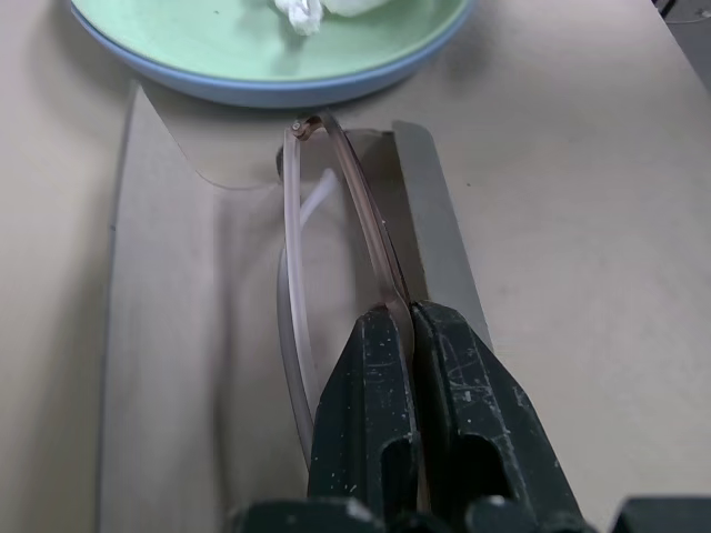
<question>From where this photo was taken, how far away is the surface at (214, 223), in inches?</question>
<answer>The surface at (214, 223) sits about 6 inches away.</answer>
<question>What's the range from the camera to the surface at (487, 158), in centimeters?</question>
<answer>Its depth is about 18 centimeters.</answer>
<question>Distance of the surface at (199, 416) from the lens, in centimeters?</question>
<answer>Depth: 12 centimeters.</answer>
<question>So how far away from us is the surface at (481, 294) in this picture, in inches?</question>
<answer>The camera is 6 inches from the surface at (481, 294).</answer>
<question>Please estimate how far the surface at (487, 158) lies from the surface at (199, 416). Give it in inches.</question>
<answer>Somewhere around 6 inches.</answer>
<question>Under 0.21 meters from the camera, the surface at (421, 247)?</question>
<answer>Yes.</answer>
